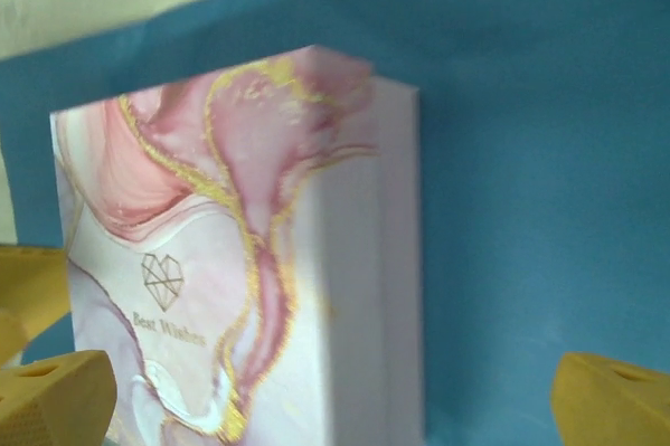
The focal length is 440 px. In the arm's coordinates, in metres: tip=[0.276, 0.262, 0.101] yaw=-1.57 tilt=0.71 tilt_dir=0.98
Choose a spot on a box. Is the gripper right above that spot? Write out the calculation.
Box: at (238, 202)
Spot straight below the gripper: (472, 284)
Error right in the image ≈ -0.049 m
Error up in the image ≈ 0.033 m
Image right, in the arm's axes = (cos(yaw), sin(yaw)) = (cos(-1.57), sin(-1.57)) = (0.001, -1.000)
Image up, in the arm's axes = (-sin(yaw), cos(yaw)) = (1.000, 0.001)
Move = error right * image right + error up * image up = -0.049 * (0.001, -1.000) + 0.033 * (1.000, 0.001) = (0.033, 0.049) m
Target = tip + move = (0.276, 0.262) + (0.033, 0.049) = (0.309, 0.311) m
Distance to move = sqrt(0.033^2 + 0.049^2) = 0.059 m
Lined up (within 0.02 m)? 0.059 >= 0.02, so no
